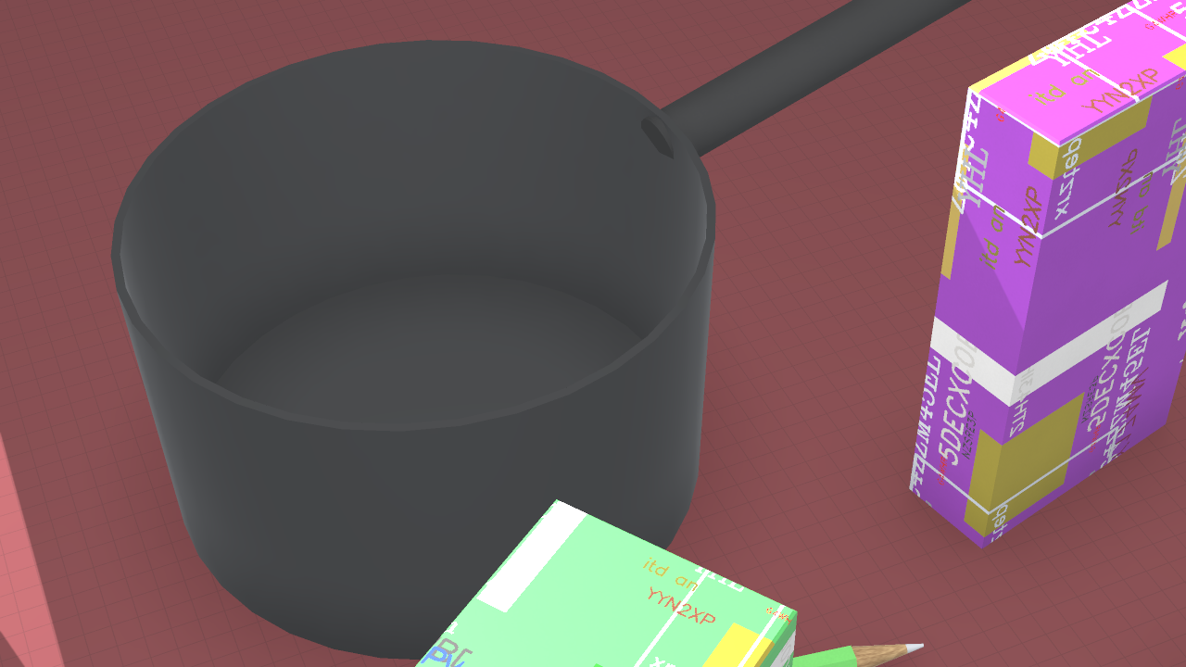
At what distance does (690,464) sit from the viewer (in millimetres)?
673

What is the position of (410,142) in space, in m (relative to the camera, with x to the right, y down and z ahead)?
(-0.070, -0.074, 0.735)

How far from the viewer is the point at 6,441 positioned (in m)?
0.722

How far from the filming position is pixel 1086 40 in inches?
23.15

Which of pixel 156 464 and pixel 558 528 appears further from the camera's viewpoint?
pixel 156 464

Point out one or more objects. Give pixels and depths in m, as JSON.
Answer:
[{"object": "pot", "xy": [436, 305], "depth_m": 0.767}]

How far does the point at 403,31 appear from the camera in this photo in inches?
35.99

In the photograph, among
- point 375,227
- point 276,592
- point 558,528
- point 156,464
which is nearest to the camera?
point 558,528

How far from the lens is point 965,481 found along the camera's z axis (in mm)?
665

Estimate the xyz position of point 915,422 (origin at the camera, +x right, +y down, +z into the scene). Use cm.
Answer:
(12.2, 3.4, 72.2)

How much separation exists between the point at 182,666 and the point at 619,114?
247mm

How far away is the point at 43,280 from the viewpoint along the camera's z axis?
0.788 meters

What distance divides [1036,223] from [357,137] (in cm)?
27.4

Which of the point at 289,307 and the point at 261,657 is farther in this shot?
the point at 289,307

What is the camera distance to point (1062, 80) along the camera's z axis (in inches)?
22.57

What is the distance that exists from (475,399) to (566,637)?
29.4 cm

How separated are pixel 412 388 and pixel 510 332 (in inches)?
1.88

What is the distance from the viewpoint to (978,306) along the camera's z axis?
61.5 centimetres
